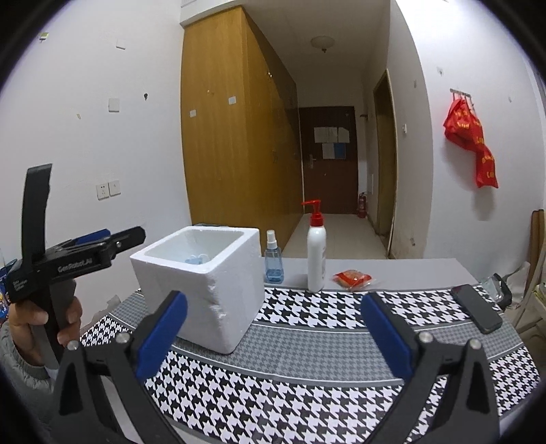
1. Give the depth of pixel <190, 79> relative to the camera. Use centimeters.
About 130.3 cm.
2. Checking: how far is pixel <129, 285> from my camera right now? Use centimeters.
107.9 cm.
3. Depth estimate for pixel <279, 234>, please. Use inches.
Roughly 92.8 in.
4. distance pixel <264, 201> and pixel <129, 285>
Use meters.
Around 1.286 m, point to point.
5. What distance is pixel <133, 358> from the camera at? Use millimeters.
That's 57 mm.
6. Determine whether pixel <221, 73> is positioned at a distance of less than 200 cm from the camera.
Yes.
